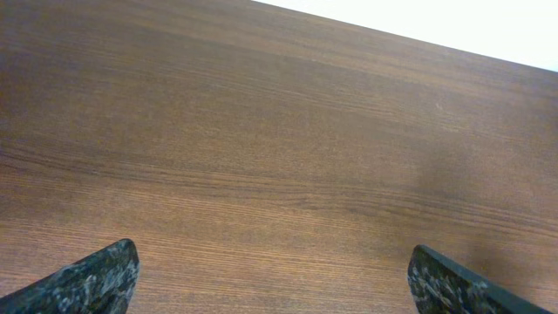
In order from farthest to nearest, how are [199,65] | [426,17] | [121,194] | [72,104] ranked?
1. [426,17]
2. [199,65]
3. [72,104]
4. [121,194]

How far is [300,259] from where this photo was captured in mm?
312

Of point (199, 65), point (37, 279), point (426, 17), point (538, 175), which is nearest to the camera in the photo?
point (37, 279)

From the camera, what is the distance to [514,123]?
0.529 meters

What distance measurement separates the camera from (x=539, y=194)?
443 millimetres

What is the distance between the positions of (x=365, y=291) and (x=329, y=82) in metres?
0.321

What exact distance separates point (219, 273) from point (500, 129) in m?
0.542

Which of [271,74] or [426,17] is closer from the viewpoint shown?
[271,74]

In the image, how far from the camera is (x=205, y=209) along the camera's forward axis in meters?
0.318

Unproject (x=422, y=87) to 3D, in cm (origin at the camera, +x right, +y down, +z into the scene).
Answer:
(26.6, -13.0, 52.5)

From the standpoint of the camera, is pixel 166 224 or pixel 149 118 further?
pixel 149 118

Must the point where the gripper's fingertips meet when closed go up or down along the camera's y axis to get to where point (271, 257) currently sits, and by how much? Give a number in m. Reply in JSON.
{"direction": "down", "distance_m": 0.075}

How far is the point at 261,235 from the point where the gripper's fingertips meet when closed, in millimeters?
229

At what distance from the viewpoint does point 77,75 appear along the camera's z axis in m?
0.377

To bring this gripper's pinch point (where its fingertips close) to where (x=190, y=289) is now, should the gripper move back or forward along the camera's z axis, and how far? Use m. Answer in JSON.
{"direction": "forward", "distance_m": 0.179}

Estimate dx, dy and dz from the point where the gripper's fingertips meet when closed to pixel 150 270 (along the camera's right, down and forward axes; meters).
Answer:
(-0.126, 0.077, 0.180)

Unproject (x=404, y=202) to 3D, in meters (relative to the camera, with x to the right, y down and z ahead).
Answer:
(0.169, 0.061, 0.381)

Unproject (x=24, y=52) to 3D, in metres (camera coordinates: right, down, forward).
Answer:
(-0.343, -0.141, 0.377)

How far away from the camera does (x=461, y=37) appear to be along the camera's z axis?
60.2 centimetres

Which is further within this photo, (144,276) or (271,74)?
(271,74)

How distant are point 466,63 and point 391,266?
0.507 meters

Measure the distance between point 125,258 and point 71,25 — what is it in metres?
0.483

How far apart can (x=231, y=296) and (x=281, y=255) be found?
0.066 m

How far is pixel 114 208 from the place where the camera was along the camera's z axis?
0.976ft

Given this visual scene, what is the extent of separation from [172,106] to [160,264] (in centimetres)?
20.5

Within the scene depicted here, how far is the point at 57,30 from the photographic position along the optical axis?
16.11 inches

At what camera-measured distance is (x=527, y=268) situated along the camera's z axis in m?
0.367
